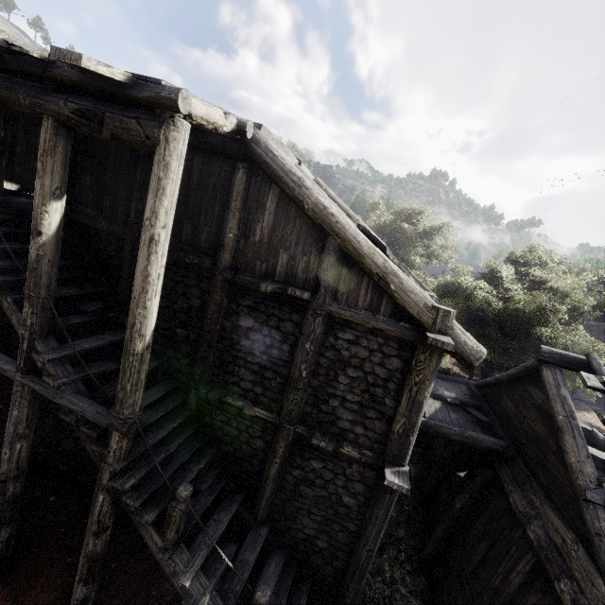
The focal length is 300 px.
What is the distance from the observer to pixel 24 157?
8438 millimetres

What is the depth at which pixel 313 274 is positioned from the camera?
21.3 ft

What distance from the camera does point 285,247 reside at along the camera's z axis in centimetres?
660

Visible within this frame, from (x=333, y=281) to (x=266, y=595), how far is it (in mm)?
5720

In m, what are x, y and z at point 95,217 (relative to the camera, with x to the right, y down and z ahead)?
(-5.27, -2.15, 7.68)

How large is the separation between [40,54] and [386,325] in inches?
280

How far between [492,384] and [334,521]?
703cm

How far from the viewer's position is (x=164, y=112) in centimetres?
444

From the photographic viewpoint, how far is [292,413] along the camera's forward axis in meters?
6.77

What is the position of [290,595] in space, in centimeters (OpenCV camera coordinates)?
(-27, 677, 700)

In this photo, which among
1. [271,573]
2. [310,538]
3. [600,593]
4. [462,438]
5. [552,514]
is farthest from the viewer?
[462,438]

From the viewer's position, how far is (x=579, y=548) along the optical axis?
17.1ft

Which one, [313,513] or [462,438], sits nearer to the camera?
[313,513]

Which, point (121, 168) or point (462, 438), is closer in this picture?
point (121, 168)

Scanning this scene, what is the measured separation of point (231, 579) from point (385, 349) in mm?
5712

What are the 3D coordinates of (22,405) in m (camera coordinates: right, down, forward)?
(-5.52, 2.02, 5.96)

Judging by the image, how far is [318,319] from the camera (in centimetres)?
642

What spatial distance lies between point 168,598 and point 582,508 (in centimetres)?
907

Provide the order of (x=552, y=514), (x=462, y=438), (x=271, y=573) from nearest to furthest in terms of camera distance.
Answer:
(x=552, y=514) → (x=271, y=573) → (x=462, y=438)

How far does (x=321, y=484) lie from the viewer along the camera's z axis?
6918 millimetres

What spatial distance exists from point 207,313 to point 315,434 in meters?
3.66

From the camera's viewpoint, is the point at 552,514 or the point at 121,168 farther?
the point at 121,168

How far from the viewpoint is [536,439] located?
7328 millimetres
